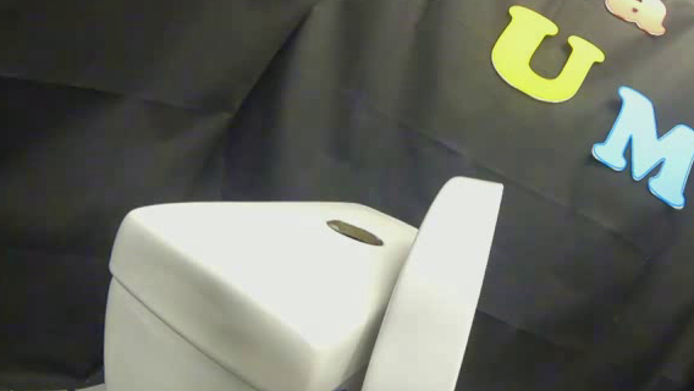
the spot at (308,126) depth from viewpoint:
107.0 cm
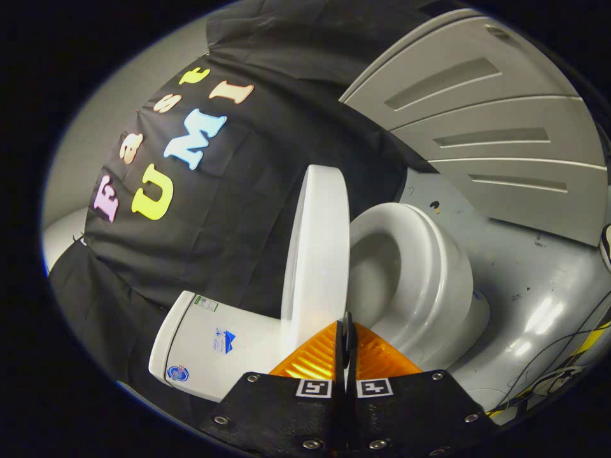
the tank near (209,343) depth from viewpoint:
36.7 cm
